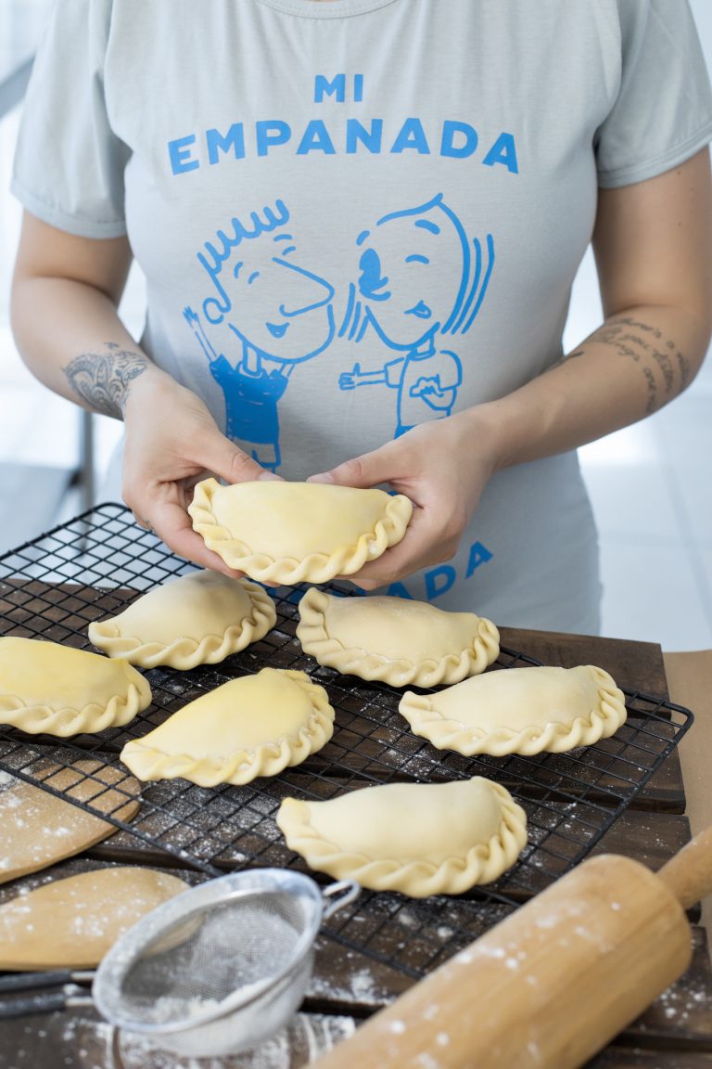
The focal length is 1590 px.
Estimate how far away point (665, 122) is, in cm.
110.5
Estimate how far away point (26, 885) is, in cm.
85.8
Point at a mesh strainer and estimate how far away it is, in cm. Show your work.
Position in the image: (218, 961)
Opposite edges: (109, 1021), (357, 886)
Size in the image = √((357 - 109)² + (1021 - 886)²) = 282 px
True size ≈ 13.5 cm
Distance = focal length × true size / size in the image = 1590 × 13.5 / 282 = 76.1 cm
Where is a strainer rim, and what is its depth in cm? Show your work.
Position in the image: (182, 913)
Opposite edges: (94, 1000), (318, 887)
Size in the image = √((318 - 94)² + (1000 - 887)²) = 251 px
True size ≈ 12.0 cm
Distance = focal length × true size / size in the image = 1590 × 12.0 / 251 = 76.0 cm
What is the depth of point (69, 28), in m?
1.105
